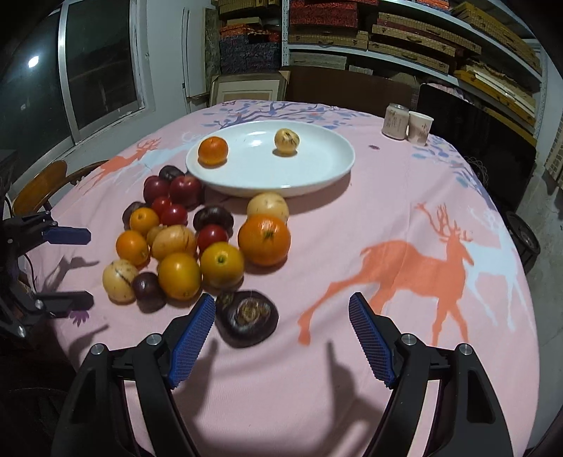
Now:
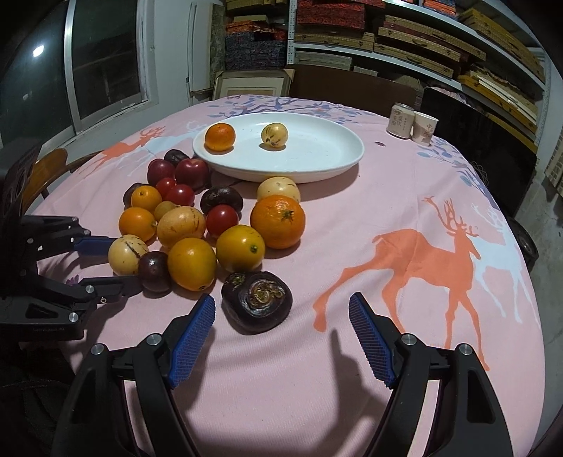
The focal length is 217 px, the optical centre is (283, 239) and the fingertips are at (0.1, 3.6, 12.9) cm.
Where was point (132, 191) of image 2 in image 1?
[130, 212]
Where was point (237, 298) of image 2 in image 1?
[226, 316]
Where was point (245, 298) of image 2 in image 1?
[234, 317]
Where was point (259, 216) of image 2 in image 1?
[245, 236]
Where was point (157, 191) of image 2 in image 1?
[154, 212]
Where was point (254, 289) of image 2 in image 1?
[242, 307]
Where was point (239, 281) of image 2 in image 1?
[228, 300]
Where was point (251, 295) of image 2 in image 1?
[239, 314]
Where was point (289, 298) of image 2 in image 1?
[275, 315]
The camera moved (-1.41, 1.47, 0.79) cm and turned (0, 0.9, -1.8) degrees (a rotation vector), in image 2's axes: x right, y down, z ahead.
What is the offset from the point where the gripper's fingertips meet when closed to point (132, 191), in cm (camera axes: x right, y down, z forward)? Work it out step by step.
Same point in image 1: (130, 212)
Lens distortion: too large to triangulate
Estimated depth ≈ 20.9 cm
Right of the camera ≈ -18.0 cm
Down from the camera ≈ -5.7 cm
Offset = (right, down, depth) - fingertips = (-18.0, -5.7, 20.9) - (0.1, 3.6, 12.9) = (-18.1, -9.3, 8.0) cm
Between the fingers? no
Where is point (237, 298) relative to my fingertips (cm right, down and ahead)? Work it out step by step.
Same point in image 1: (226, 316)
Lens distortion: too large to triangulate
Estimated depth ≈ 13.1 cm
Right of the camera ≈ -2.9 cm
Down from the camera ≈ 3.7 cm
Offset = (right, down, depth) - fingertips = (-2.9, 3.7, 13.1) - (0.1, 3.6, 12.9) = (-3.0, 0.1, 0.2) cm
Between the fingers? maybe
